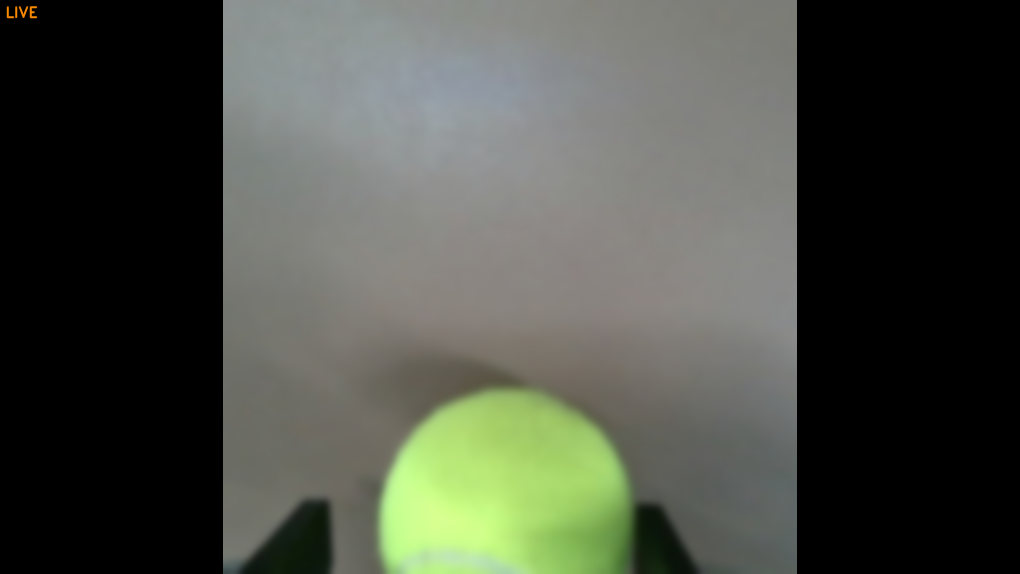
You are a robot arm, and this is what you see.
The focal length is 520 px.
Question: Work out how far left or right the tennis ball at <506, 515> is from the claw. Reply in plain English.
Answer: For the tennis ball at <506, 515>: 0.7 centimeters to the right.

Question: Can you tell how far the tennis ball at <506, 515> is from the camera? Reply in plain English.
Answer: It's roughly 12.0 centimeters from the lens.

